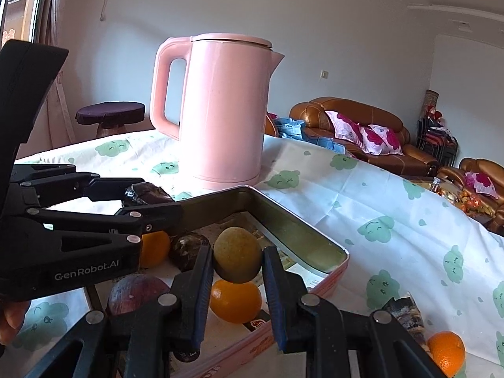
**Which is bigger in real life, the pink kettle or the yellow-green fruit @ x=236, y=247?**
pink kettle

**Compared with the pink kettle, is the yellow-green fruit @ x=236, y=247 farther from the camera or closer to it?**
closer

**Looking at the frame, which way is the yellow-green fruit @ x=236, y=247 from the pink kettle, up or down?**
down

